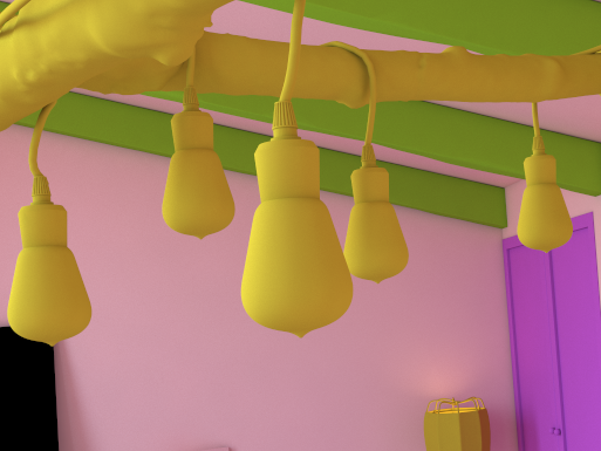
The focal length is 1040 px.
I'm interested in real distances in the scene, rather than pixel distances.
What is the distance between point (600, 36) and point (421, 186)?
11.7 feet

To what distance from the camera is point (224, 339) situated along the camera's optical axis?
282 inches

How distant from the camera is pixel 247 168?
7.17 m

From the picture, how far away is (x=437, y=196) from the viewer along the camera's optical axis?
24.0ft

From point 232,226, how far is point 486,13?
12.4 ft

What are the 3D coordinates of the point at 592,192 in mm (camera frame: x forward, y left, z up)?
(5678, -1615, 185)

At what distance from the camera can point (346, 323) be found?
727cm

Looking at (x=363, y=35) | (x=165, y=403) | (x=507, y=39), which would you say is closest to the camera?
(x=507, y=39)

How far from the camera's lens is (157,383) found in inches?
278

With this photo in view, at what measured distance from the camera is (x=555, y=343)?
6.47m

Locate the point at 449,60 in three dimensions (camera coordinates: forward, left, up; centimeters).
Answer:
(172, -24, 27)

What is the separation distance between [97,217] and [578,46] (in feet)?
13.7

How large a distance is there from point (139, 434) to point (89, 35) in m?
6.20

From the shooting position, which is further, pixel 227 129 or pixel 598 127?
pixel 227 129

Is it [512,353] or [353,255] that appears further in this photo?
[512,353]

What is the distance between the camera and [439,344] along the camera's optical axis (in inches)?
288

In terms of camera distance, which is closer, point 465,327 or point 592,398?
point 592,398

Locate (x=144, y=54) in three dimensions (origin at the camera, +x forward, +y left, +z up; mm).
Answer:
(1085, 156, 171)

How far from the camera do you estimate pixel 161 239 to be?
7180 millimetres

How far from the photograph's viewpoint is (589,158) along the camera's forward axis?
222 inches

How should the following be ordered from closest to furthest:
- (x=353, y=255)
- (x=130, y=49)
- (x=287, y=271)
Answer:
(x=287, y=271) → (x=130, y=49) → (x=353, y=255)

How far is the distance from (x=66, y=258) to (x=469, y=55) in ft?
2.56

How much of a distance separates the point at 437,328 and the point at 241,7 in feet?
11.0
